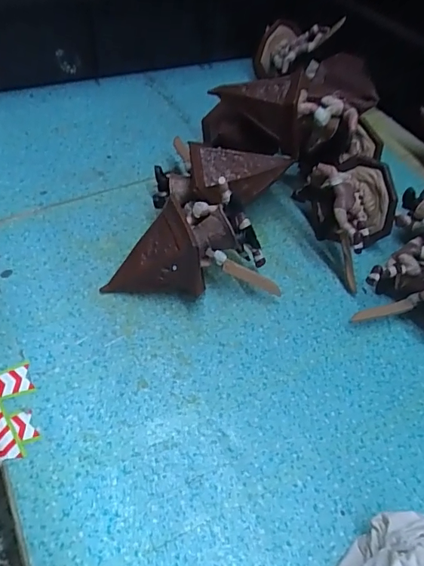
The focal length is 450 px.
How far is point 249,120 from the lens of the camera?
0.34 meters

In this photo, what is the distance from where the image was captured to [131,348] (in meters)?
0.28

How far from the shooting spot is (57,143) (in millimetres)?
409

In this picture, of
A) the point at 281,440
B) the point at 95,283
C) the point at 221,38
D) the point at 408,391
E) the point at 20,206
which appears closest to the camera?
the point at 281,440

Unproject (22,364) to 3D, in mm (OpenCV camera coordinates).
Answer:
(-112, 48, 268)

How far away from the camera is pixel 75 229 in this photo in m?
0.34

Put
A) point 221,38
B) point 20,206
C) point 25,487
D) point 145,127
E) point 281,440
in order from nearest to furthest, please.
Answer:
point 25,487 → point 281,440 → point 20,206 → point 145,127 → point 221,38

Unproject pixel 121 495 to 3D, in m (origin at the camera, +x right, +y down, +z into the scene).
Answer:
(-0.046, 0.107, 0.228)

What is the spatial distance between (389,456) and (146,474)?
0.14 meters

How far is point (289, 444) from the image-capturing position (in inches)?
9.93

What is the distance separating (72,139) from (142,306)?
0.668ft

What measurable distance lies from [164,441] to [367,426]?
0.12 meters

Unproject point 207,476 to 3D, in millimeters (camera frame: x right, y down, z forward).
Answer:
(-2, 102, 237)

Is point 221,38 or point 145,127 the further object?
point 221,38

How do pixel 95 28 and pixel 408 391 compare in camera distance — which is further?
pixel 95 28

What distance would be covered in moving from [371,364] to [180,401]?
125 mm

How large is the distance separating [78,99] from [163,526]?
1.324ft

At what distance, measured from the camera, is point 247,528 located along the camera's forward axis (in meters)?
0.22

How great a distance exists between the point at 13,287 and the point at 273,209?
0.21 metres

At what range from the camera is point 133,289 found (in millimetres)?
301

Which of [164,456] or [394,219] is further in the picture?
[394,219]

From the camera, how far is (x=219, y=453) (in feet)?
0.81

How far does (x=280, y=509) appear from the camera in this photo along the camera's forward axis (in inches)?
9.09
